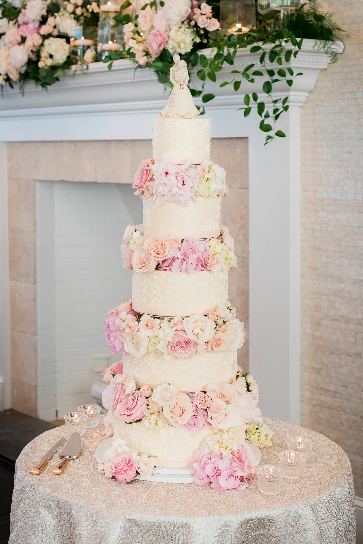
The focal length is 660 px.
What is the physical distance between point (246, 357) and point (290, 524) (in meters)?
1.53

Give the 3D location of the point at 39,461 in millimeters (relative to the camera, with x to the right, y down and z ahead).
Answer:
(-427, 571, 1987)

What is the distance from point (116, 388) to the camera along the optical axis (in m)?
1.94

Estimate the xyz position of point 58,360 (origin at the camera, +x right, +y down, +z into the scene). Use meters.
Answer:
(-0.86, 0.62, 4.64)

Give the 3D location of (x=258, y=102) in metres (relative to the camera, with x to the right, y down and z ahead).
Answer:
(0.34, -0.75, 2.92)

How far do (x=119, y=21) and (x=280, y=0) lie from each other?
2.97 feet

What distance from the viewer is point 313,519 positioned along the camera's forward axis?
5.61 feet

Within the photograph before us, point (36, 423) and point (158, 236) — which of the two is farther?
point (36, 423)

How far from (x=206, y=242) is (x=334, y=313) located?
1162 millimetres

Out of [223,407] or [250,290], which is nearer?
[223,407]

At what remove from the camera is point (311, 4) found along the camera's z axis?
2.79 m

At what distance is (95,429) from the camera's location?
2.28 metres

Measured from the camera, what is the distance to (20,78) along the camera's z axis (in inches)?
151

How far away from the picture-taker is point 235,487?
179 centimetres

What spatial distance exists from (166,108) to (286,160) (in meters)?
1.07

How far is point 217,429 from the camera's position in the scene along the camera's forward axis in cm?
189

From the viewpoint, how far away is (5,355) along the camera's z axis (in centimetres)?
476

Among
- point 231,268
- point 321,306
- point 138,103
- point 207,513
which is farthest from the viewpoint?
point 138,103

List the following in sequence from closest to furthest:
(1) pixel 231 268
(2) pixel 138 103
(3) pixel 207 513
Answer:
(3) pixel 207 513
(1) pixel 231 268
(2) pixel 138 103

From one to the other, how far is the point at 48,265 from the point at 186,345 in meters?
2.85

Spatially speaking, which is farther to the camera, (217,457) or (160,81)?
(160,81)

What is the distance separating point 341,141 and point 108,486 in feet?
5.65

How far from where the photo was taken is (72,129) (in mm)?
3986
